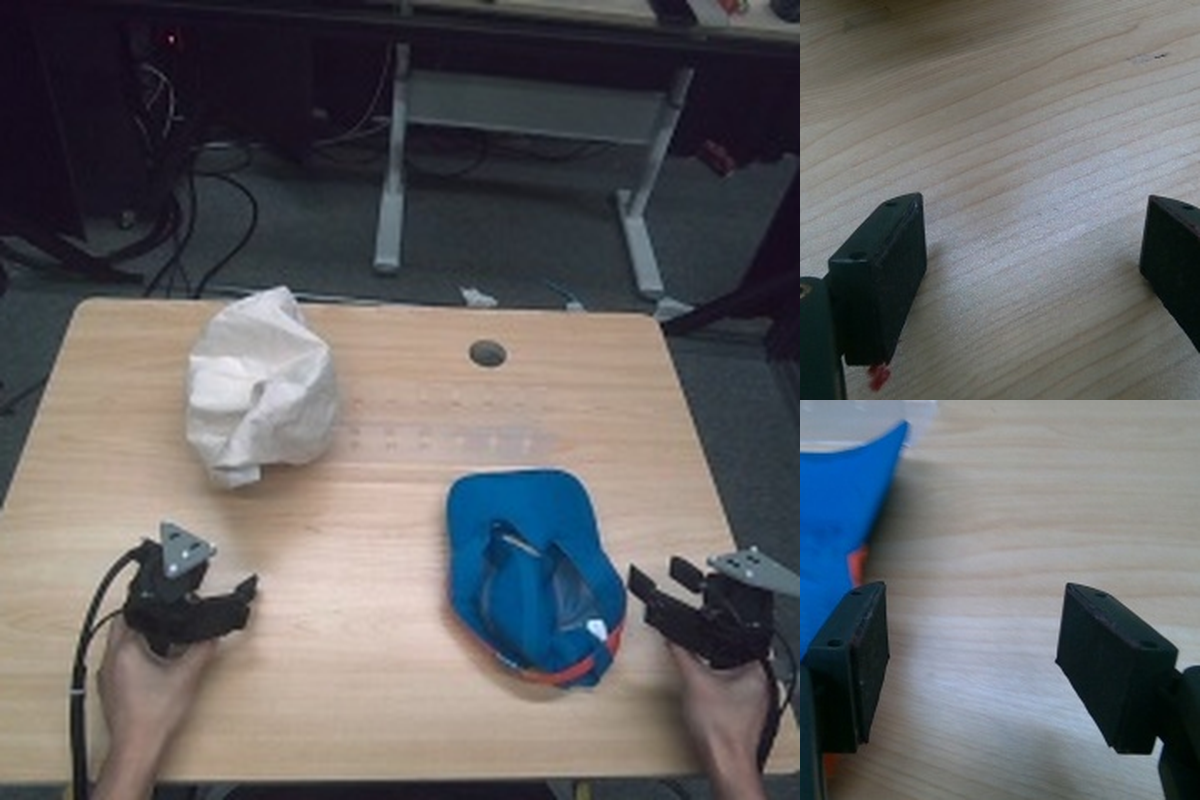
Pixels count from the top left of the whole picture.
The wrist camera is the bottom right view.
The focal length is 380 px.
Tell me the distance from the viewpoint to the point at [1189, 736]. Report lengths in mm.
~70 mm.

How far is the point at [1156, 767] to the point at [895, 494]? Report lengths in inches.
~7.3 in.

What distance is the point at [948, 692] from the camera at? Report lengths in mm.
~147 mm.

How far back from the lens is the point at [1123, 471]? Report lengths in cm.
~22.2 cm.

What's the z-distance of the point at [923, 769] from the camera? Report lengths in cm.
~13.0 cm.

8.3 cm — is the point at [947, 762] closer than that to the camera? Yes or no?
No.

